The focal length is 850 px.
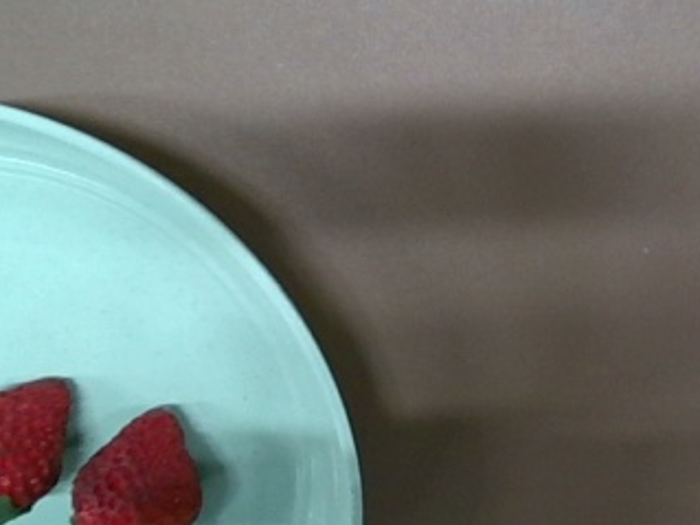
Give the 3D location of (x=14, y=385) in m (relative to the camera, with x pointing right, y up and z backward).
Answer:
(-0.089, -0.033, -0.243)

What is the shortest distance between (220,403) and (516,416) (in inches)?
3.12

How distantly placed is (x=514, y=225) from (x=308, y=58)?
65 millimetres

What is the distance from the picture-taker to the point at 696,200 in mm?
205

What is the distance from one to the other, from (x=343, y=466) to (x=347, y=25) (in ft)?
0.35

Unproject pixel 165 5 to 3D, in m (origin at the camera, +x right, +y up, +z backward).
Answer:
(-0.043, 0.062, -0.214)

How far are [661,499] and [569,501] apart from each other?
0.03 metres

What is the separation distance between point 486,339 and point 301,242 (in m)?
0.05

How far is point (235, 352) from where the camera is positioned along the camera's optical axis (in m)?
0.23

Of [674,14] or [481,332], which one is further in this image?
[481,332]

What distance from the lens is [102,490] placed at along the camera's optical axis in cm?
22.6

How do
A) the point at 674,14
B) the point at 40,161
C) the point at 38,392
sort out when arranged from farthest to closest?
the point at 38,392 > the point at 40,161 > the point at 674,14

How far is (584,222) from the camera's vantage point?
211 millimetres

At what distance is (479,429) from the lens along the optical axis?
230 millimetres

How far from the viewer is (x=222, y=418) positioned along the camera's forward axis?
0.23 m

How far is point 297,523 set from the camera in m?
0.23

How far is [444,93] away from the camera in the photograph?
209 mm

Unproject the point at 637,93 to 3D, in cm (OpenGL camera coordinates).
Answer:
(7.0, 4.1, -20.1)

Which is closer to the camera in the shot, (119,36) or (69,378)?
(119,36)

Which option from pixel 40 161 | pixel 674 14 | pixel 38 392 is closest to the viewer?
pixel 674 14

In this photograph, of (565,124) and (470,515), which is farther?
(470,515)

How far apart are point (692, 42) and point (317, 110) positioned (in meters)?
0.09

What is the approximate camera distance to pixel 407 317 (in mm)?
225
